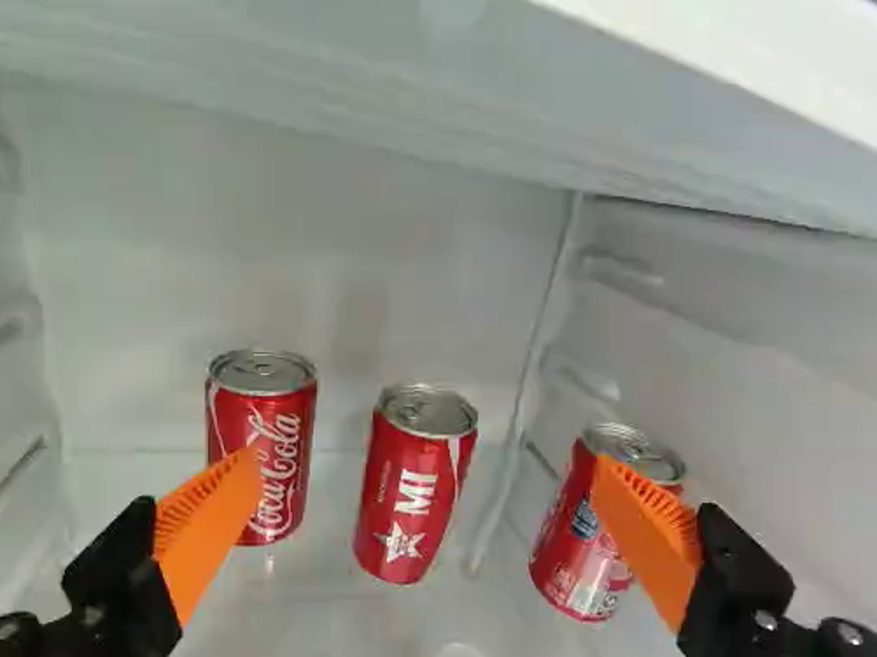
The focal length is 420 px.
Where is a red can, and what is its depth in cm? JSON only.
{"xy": [261, 393], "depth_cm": 20.5}
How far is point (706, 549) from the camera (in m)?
0.114
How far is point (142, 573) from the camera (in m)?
0.109
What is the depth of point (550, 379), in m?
0.376
